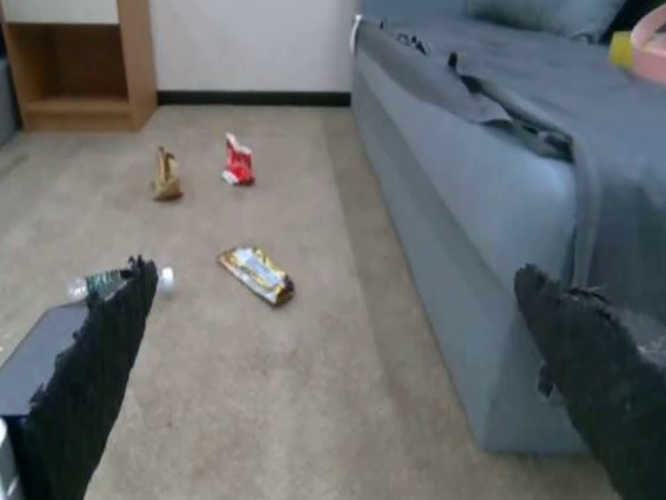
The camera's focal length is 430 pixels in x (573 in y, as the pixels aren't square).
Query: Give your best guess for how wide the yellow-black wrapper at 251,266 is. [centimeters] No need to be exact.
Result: Somewhere near 7 cm.
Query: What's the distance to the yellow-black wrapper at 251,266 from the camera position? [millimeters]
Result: I'd estimate 861 mm.
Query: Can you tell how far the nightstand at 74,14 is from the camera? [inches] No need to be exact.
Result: 54 in from the camera.
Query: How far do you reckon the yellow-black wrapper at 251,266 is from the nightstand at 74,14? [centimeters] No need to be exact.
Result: 102 cm
